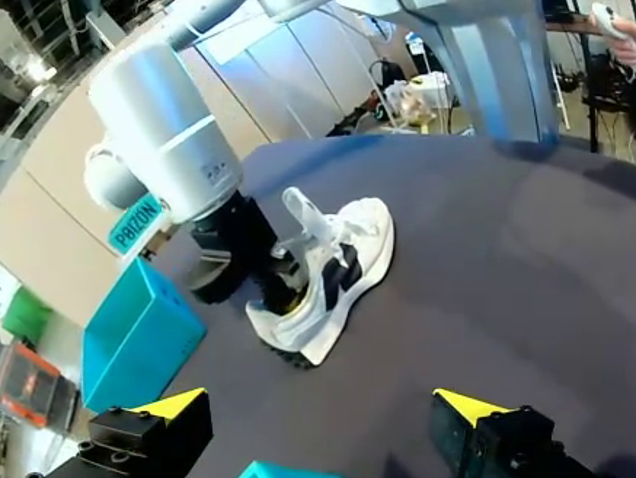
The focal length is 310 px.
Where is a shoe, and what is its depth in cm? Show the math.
Position in the image: (345, 248)
Edges: (293, 362), (343, 207)
Size in the image = √((343 - 293)² + (362 - 207)²) = 163 px
Actual size ≈ 23.9 cm
Depth = focal length · actual size / size in the image = 310 · 23.9 / 163 = 45.5 cm
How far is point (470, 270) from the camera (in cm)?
38.3
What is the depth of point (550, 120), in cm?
65.9
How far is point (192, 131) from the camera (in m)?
0.24
